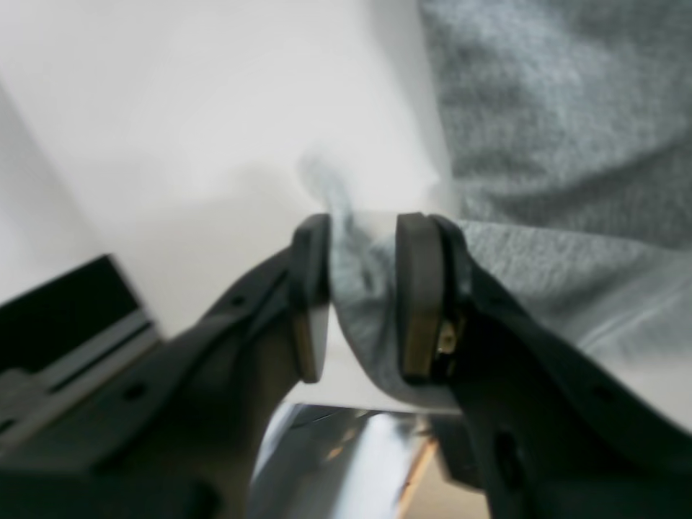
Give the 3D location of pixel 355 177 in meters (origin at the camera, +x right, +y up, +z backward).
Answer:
(0.005, 0.040, -0.195)

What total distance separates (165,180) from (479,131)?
0.214 metres

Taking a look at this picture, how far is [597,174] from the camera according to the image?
0.454ft

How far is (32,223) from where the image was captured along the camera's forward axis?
42.6 cm

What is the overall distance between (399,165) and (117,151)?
218 millimetres

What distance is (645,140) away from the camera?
12.9 cm

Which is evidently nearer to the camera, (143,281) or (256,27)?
(256,27)

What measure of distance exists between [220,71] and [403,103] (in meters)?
0.103

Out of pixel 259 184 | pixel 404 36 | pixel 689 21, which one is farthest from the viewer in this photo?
pixel 259 184

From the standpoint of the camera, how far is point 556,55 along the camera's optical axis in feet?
0.438

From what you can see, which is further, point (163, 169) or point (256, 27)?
point (163, 169)

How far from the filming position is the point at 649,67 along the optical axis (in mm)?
123

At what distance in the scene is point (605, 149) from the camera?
5.35 inches

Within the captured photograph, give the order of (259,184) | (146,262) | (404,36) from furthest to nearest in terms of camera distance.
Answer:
(146,262) → (259,184) → (404,36)

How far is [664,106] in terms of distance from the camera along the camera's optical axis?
0.124m

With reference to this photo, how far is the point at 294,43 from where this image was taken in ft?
0.588

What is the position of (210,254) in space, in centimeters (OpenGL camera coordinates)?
(-9.6, 0.3, -28.9)

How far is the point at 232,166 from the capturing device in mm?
236

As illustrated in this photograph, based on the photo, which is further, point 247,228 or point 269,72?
point 247,228

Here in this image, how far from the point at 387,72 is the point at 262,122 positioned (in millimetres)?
76

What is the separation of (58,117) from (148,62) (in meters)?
0.129

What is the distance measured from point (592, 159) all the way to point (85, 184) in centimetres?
36.3

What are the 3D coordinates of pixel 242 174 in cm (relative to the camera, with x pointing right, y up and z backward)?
(-6.0, 5.0, -23.5)
